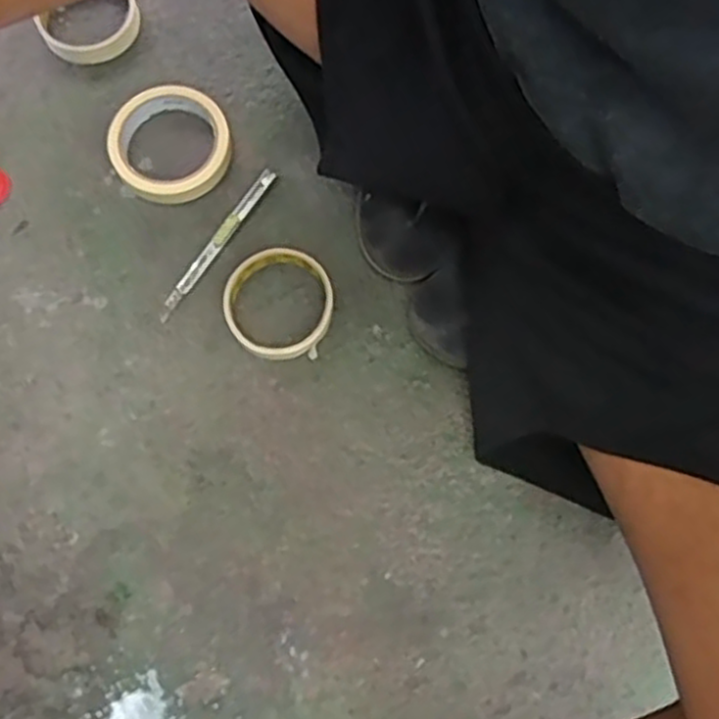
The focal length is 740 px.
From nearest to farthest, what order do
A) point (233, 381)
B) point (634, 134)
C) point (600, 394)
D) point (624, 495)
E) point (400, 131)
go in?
point (634, 134) → point (624, 495) → point (600, 394) → point (400, 131) → point (233, 381)

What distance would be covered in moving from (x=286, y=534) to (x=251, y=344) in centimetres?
14.6

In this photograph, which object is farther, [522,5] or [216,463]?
[216,463]

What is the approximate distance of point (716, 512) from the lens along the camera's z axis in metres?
0.364

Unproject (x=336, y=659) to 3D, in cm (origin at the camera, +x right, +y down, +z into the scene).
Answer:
(-1.6, 21.4, 52.4)

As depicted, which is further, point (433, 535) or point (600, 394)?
point (433, 535)

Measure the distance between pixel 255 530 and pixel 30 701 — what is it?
19.2 cm

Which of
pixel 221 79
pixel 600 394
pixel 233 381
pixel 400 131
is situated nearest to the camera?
pixel 600 394

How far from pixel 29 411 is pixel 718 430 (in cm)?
47.7

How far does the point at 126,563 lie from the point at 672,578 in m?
0.370

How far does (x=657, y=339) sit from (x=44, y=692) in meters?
0.470

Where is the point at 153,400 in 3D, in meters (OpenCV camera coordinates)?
(-0.160, 0.031, 0.570)

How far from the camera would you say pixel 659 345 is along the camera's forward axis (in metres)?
0.417

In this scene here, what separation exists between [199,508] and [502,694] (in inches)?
10.04

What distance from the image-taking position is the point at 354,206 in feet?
2.002

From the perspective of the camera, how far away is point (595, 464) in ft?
1.394

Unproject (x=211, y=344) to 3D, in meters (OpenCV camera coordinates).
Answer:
(-0.117, -0.012, 0.580)

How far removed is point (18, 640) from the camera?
0.524 m

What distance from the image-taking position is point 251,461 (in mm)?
557

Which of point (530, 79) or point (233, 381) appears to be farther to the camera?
point (233, 381)

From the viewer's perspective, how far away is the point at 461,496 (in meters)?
0.555

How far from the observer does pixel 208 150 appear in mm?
623

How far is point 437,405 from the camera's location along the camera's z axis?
1.871 feet
